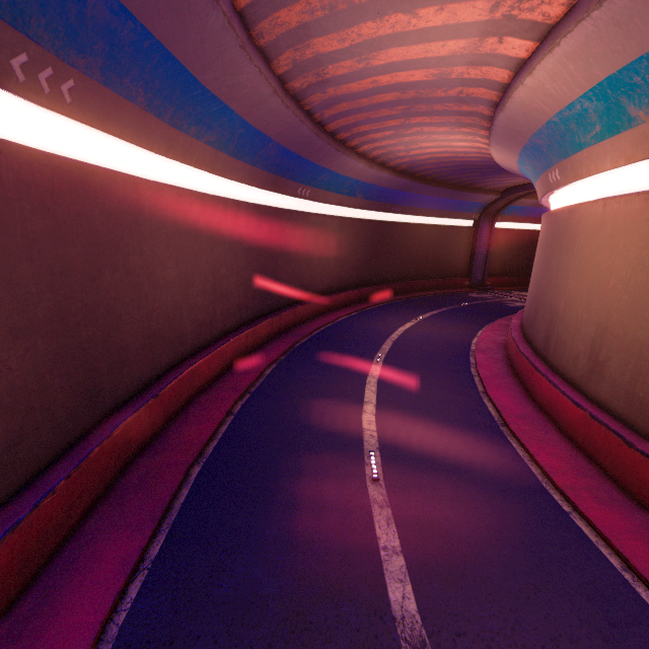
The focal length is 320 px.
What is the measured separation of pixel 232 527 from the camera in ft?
23.6

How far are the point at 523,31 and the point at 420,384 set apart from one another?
12.1 meters

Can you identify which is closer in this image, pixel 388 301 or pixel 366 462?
pixel 366 462

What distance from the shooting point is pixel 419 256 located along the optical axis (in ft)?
123

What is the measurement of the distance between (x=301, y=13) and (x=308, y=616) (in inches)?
536

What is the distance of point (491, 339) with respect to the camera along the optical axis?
68.5 feet

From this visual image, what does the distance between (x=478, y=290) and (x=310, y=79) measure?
115 ft

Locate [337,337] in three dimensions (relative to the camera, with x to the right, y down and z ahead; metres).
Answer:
(0.81, 0.81, 20.70)

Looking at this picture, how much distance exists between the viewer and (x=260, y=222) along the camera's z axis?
18031 mm

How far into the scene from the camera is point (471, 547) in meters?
6.92

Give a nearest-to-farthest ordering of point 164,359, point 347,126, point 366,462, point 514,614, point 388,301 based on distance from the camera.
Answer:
point 514,614, point 366,462, point 164,359, point 347,126, point 388,301

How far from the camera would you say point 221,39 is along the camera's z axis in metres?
8.05

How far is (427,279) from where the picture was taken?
39156 mm

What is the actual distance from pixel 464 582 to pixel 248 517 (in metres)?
4.62

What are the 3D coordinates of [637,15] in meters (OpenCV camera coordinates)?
(6.29, -6.21, 6.53)

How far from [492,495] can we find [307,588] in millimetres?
5199

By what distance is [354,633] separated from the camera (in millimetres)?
5359

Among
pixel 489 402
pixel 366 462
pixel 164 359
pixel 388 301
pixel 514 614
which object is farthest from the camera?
pixel 388 301

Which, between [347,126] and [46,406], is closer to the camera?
[46,406]

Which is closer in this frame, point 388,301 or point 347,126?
point 347,126

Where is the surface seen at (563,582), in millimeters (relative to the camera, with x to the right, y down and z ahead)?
(4611, 4983, 6266)

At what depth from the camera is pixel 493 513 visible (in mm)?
7785

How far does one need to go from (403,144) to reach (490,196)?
2078 centimetres
